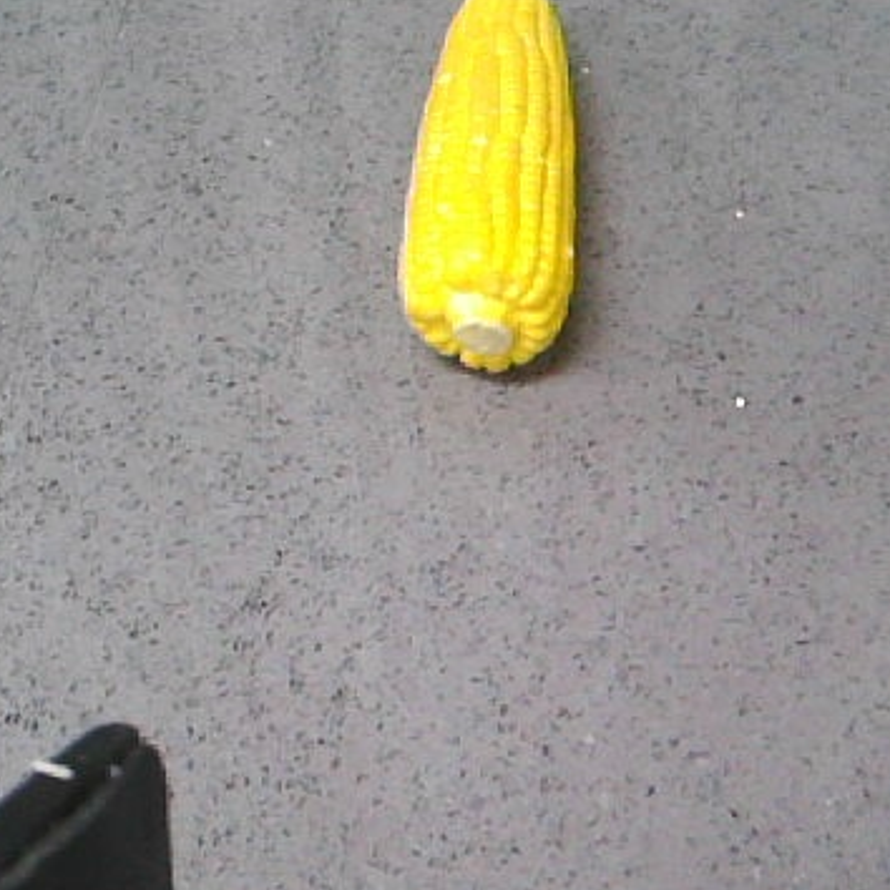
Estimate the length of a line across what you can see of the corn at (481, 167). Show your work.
Real span: about 5.0 cm
Opposite edges: (414, 165), (575, 171)
Span in the image = sqrt((575 - 414)^2 + (171 - 165)^2) = 161 px
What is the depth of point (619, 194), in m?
0.427
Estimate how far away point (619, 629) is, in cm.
32.8
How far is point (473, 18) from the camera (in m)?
0.420
